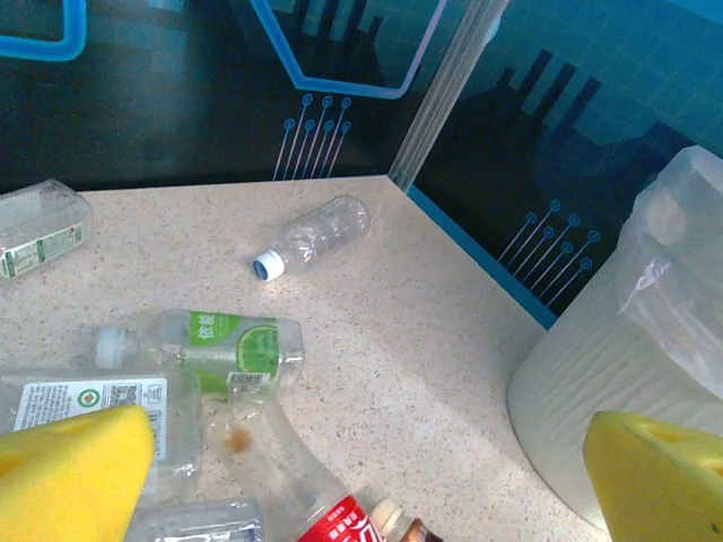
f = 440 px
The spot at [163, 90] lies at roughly 48.9 cm from the camera.
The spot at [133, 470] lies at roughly 8.8 cm from the camera.
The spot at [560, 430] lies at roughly 42.1 cm from the camera.
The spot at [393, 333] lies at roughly 52.0 cm from the camera.
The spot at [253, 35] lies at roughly 51.0 cm from the camera.
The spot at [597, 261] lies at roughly 64.7 cm from the camera.
